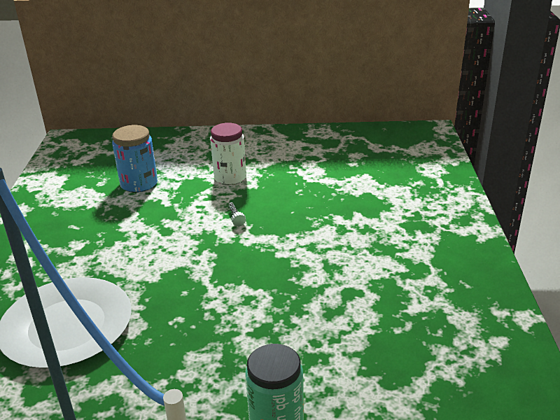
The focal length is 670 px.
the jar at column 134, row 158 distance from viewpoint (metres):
1.45
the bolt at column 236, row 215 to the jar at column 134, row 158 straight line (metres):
0.27
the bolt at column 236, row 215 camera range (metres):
1.36
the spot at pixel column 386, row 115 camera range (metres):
1.75
